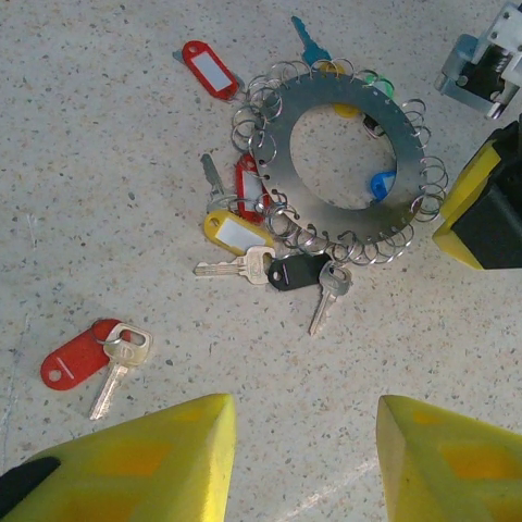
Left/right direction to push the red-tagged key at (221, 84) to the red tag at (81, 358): left.
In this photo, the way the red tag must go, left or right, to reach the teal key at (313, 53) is right.
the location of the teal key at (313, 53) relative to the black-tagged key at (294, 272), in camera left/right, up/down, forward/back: 1.5 centimeters right, 17.4 centimeters up and 5.6 centimeters forward
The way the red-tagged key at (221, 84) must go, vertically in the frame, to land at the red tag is down.
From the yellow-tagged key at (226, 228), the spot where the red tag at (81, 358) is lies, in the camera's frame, 7.2 centimeters left, 7.4 centimeters down and 4.4 centimeters back.
